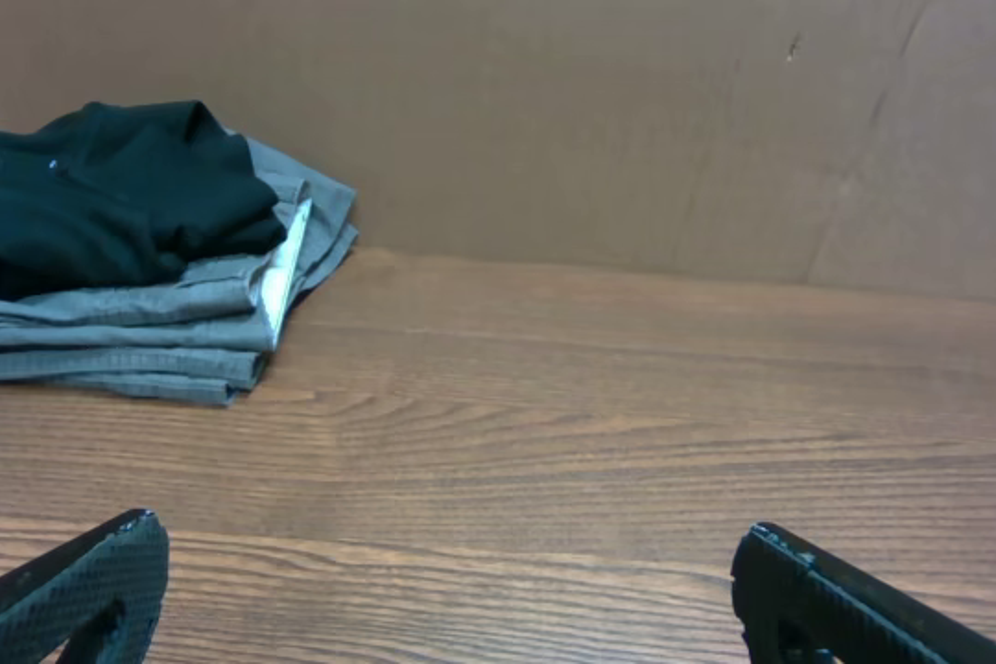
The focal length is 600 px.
(1) State the distance between the gripper fingertips and the fabric seen at <87, 203>.
Solution: 397 millimeters.
